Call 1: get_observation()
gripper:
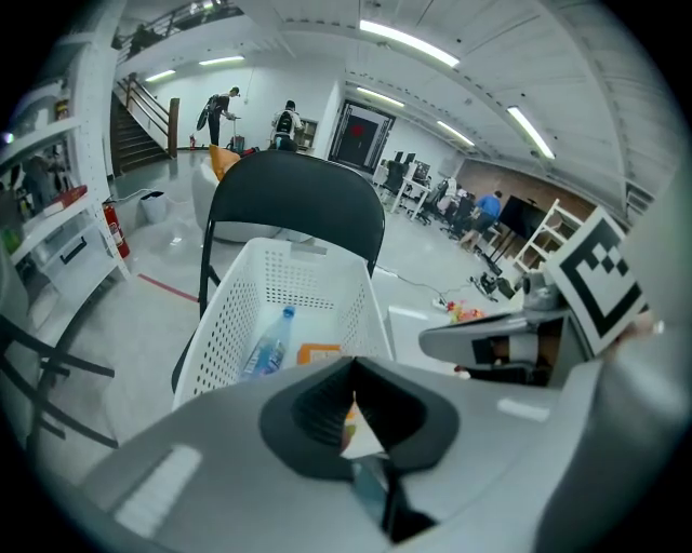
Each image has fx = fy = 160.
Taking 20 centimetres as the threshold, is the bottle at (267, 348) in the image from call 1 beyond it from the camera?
yes
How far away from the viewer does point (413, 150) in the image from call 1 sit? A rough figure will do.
about 427 centimetres
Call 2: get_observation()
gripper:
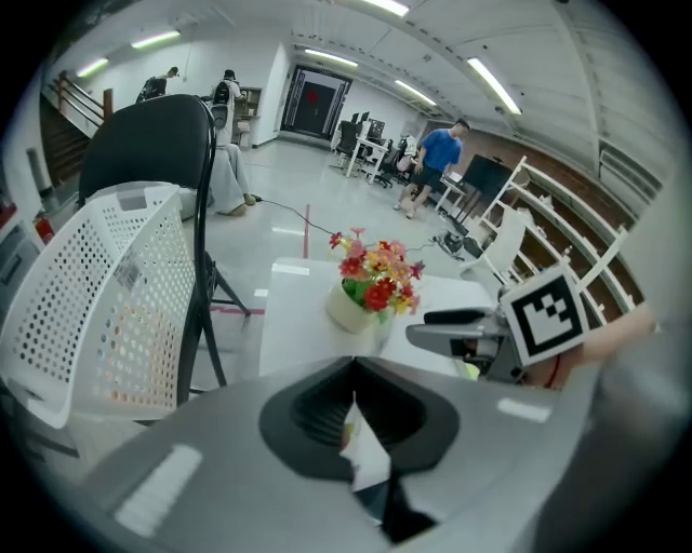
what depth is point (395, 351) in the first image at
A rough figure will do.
about 44 centimetres
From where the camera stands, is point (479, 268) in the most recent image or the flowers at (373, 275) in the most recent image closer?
the flowers at (373, 275) in the most recent image
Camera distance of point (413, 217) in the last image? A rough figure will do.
about 248 centimetres
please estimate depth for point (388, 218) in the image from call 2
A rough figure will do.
about 203 centimetres
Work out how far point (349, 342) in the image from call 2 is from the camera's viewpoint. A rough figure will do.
about 32 centimetres
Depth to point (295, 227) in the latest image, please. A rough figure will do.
about 123 centimetres
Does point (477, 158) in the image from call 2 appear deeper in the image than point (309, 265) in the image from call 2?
yes
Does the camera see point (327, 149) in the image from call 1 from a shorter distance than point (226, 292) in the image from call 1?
no
